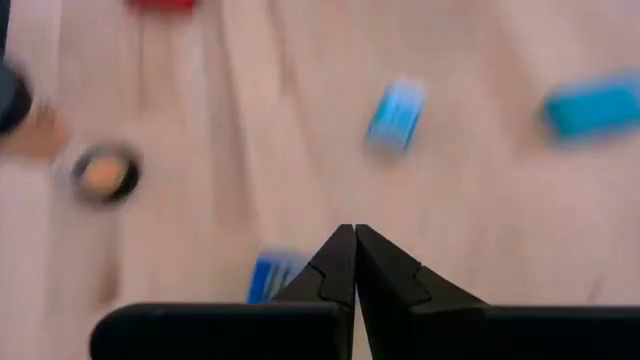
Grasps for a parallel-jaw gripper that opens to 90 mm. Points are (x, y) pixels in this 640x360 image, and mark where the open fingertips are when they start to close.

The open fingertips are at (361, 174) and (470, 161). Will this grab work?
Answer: No

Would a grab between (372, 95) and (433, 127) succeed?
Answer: Yes

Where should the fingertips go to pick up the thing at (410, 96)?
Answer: [[359, 115], [426, 137]]

